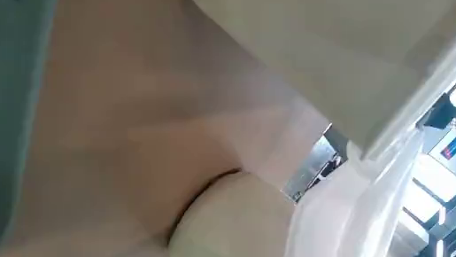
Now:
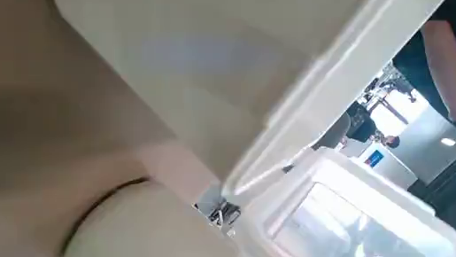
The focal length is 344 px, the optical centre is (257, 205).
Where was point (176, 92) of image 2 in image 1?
[316, 57]
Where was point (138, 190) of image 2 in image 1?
[233, 180]
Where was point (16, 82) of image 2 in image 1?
[147, 73]
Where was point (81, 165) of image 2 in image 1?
[188, 155]
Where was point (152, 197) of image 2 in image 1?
[247, 186]
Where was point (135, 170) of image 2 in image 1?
[228, 161]
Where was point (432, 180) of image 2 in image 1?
out of view
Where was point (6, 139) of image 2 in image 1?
[134, 129]
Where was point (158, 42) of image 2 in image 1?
[298, 5]
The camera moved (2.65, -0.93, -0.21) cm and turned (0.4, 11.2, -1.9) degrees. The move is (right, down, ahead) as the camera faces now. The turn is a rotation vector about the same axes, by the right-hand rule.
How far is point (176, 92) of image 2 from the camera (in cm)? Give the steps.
Same point in image 1: (316, 57)
Lens distortion: small
With the camera's turn undone = (316, 57) rotated by (-0.4, -11.2, 1.9) degrees = (253, 63)
Disparity in x = 253 - 176 = 77 px
Pixels from centre = 253 - 257 = -4 px
Depth = (focal length × move right - pixels from centre × move ahead) / disparity = (344 × 2.65 - (-4) × (-0.21)) / 77 = (911.6 - 0.84) / 77 = 910.76 / 77 = 11.8 cm
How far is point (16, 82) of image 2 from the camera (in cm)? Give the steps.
Same point in image 1: (147, 73)
Lens distortion: small
With the camera's turn undone = (147, 73) rotated by (-0.4, -11.2, 1.9) degrees = (72, 59)
Disparity in x = 72 - 16 = 56 px
Pixels from centre = 72 - 257 = -185 px
Depth = (focal length × move right - pixels from centre × move ahead) / disparity = (344 × 2.65 - (-185) × (-0.21)) / 56 = (911.6 - 38.85) / 56 = 872.75 / 56 = 15.6 cm
